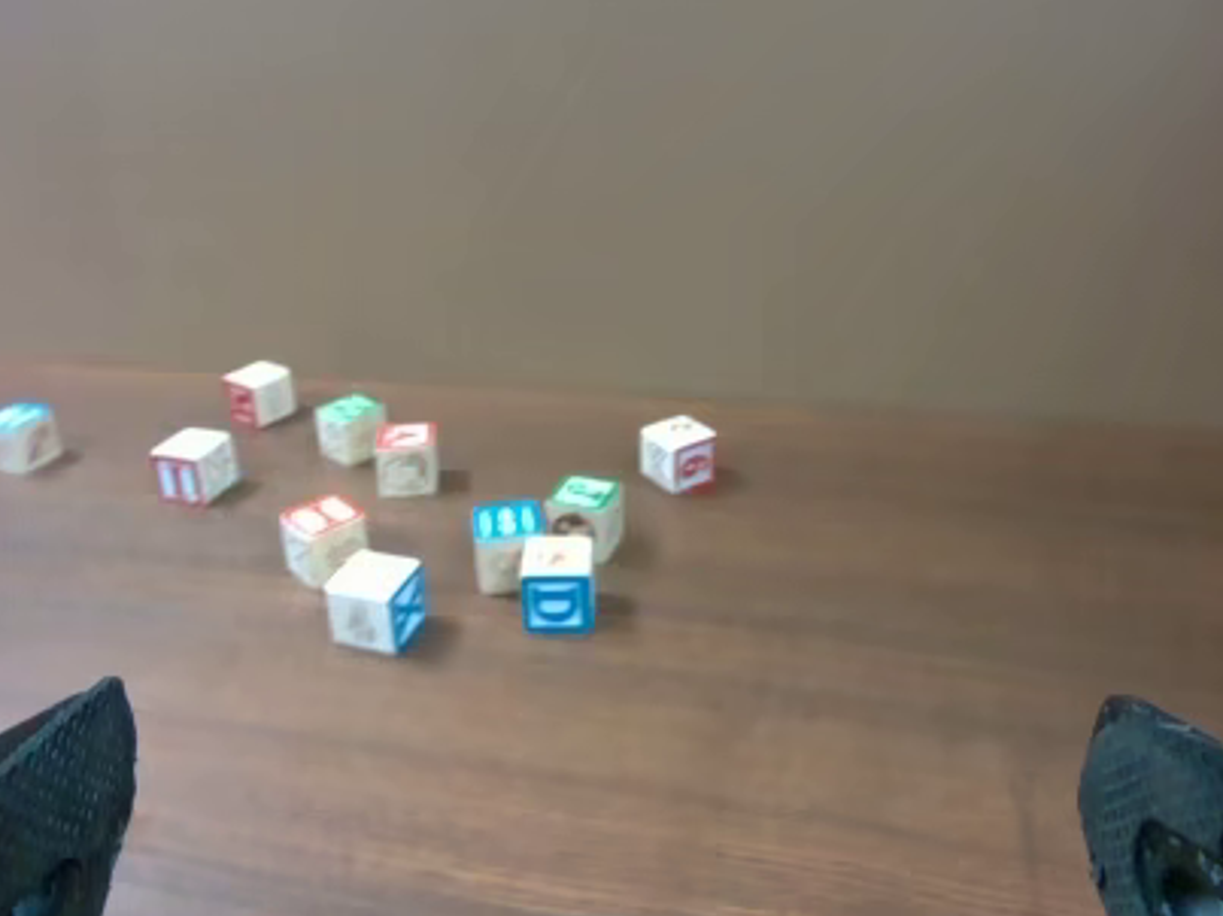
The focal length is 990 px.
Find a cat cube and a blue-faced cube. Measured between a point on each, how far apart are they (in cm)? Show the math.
Cat cube: at (198, 465), depth ≈ 52.5 cm
Blue-faced cube: at (16, 432), depth ≈ 56.3 cm
Difference across the image ≈ 12.3 cm
Depth difference = 56.3 - 52.5 = 3.8 cm
Straight-line distance = sqrt(difference across the image^2 + depth difference^2) = sqrt(12.3^2 + 3.8^2) = 12.9 cm
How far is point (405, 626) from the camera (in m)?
0.413
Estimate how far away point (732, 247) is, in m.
0.603
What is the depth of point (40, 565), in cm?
48.2
